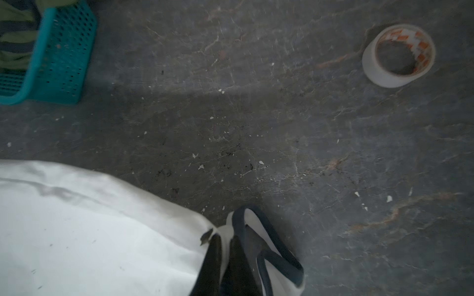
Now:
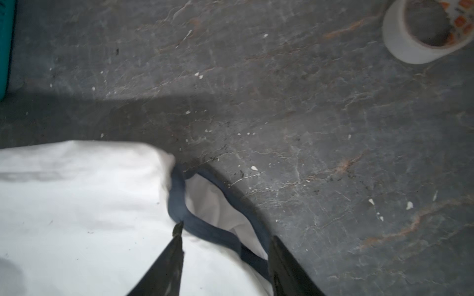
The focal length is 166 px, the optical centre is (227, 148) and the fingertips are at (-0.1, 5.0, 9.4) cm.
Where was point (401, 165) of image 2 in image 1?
[380, 165]
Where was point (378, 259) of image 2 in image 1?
[364, 243]
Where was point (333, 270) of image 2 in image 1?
[325, 250]
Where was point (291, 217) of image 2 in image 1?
[291, 204]
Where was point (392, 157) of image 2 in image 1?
[373, 159]
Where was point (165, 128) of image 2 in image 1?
[194, 129]
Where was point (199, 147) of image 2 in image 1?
[218, 144]
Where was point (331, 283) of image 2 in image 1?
[324, 262]
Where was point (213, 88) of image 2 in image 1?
[232, 100]
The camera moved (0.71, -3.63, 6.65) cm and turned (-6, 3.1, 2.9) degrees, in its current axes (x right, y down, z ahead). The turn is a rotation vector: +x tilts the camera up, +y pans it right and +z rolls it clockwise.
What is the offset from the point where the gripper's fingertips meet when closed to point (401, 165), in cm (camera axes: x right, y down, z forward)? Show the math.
In image 1: (380, 165)
Lens distortion: small
Without the rotation = (380, 165) rotated by (6, -3.1, -2.9) degrees = (364, 140)
Shift in x = 364 - 401 = -37 px
Pixels from centre = 364 - 227 = 137 px
Depth = (focal length × move right - pixels from centre × move ahead) / shift = (166 × 0.71 - 137 × 6.65) / (-37) = (117.86 - 911.05) / (-37) = -793.19 / (-37) = 21.4 cm
Right of the camera = (x - centre x) × depth / focal length = (401 - 227) × 21.4 / 166 = 22.4 cm
Down from the camera = (y - centre y) × depth / focal length = (165 - 148) × 21.4 / 166 = 2.2 cm
Offset = (right, down, depth) - fingertips = (22.4, 2.2, 21.4) - (-0.1, 5.0, 9.4) = (22.5, -2.8, 12.0) cm
Would closing now pinch that exact spot? no
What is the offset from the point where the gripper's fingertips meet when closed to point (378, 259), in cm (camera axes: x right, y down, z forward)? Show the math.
In image 1: (364, 243)
Lens distortion: small
Without the rotation = (364, 243) rotated by (6, -3.1, -2.9) degrees = (347, 212)
Shift in y = 212 - 259 = -47 px
Pixels from centre = 212 - 148 = 64 px
Depth = (focal length × move down - pixels from centre × move ahead) / shift = (166 × (-3.63) - 64 × 6.65) / (-47) = (-602.58 - 425.6) / (-47) = -1028.18 / (-47) = 21.9 cm
Right of the camera ≈ 20.0 cm
Down from the camera ≈ 13.8 cm
Offset = (right, down, depth) - fingertips = (20.0, 13.8, 21.9) - (-0.1, 5.0, 9.4) = (20.1, 8.8, 12.5) cm
Would closing now pinch that exact spot? no
